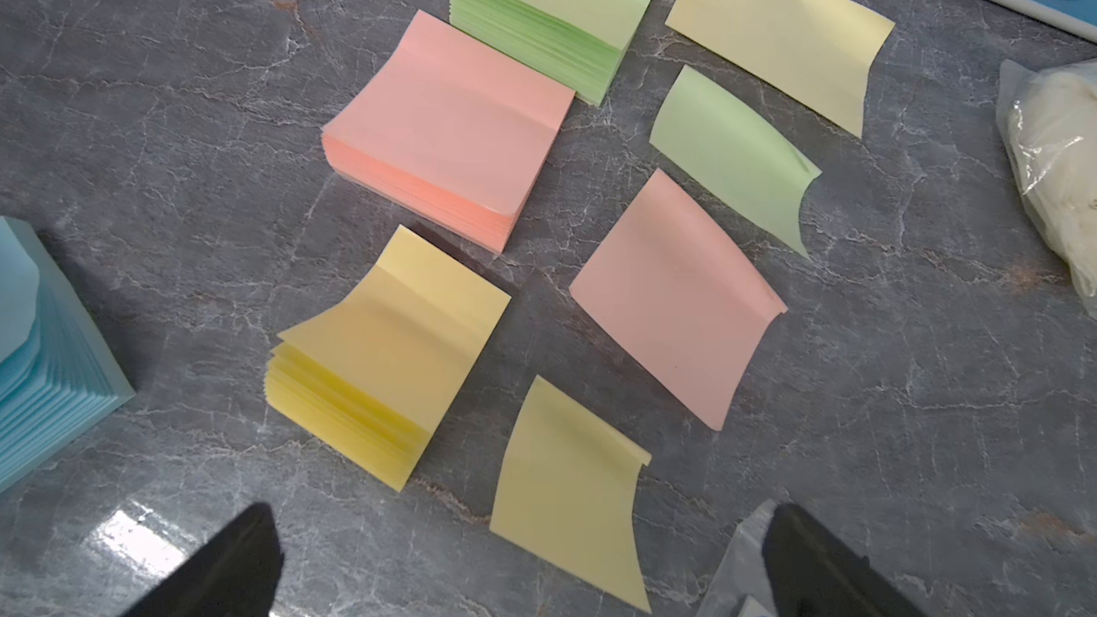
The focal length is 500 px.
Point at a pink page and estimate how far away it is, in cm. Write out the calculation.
Pixel: (666, 286)
Edges: (611, 230), (750, 359)
Size in pixels = sqrt((750 - 611)**2 + (359 - 230)**2) = 190 px
True size ~ 7.6 cm
Distance from the camera = focal length * true size / size in pixels = 500 * 7.6 / 190 = 20.0 cm
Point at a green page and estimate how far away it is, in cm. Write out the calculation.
Pixel: (721, 142)
Edges: (718, 197), (772, 127)
Size in pixels = sqrt((772 - 718)**2 + (197 - 127)**2) = 88 px
True size ~ 4.0 cm
Distance from the camera = focal length * true size / size in pixels = 500 * 4.0 / 88 = 22.7 cm
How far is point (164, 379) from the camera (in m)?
0.19
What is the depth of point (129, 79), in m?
0.21
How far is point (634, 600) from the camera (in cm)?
17.7
